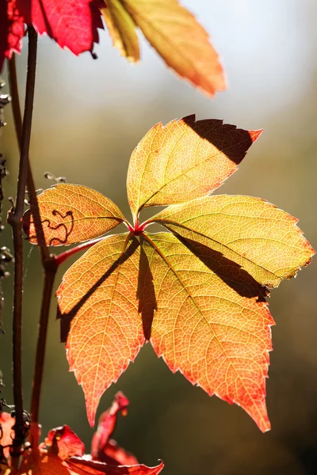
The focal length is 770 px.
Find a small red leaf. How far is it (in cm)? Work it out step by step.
Position in the image: (106, 432)
Edge pixels: (109, 463), (116, 393)
Size in pixels = sqrt((116 - 109)^2 + (463 - 393)^2) = 70 px
Actual size ≈ 2.6 cm
Depth = focal length * actual size / size in pixels = 770 * 2.6 / 70 = 28.6 cm
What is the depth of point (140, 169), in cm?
23.0
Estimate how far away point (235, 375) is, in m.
0.214
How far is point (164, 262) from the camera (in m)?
0.227
